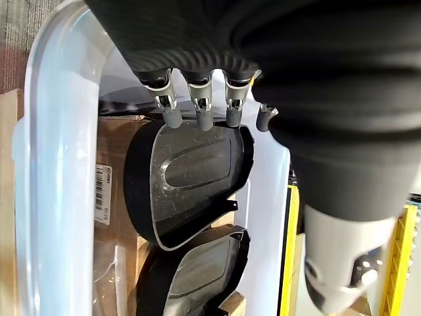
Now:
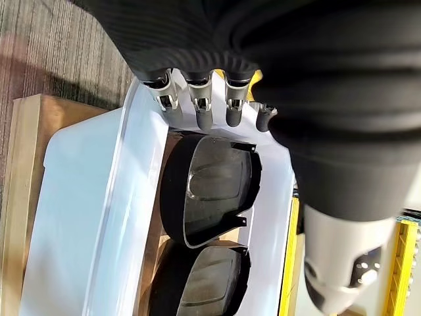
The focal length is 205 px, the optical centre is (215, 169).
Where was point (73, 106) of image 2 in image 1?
hidden
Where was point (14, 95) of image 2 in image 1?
out of view
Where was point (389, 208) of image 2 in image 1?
on the gripper
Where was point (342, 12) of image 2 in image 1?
on the gripper
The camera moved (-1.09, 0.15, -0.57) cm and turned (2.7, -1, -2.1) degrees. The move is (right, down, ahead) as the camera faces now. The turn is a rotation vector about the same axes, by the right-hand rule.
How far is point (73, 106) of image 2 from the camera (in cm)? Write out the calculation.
In image 1: hidden, so can't triangulate
Depth by eye ≈ 34.0 cm
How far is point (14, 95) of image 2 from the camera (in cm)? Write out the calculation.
In image 1: out of view, so can't triangulate
Depth by eye ≈ 41.6 cm
